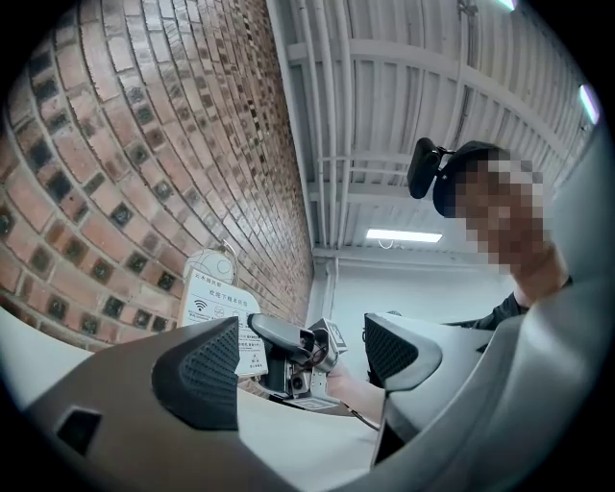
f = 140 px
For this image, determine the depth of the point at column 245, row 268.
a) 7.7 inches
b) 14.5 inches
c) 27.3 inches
c
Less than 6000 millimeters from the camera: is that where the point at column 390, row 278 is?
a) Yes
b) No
a
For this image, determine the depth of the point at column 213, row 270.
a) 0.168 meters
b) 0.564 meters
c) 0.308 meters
c
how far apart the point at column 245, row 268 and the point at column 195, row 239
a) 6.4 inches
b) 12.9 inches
b
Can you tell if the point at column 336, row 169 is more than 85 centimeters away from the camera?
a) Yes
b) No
a
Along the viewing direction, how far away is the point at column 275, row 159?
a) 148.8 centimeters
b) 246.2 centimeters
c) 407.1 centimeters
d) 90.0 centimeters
d
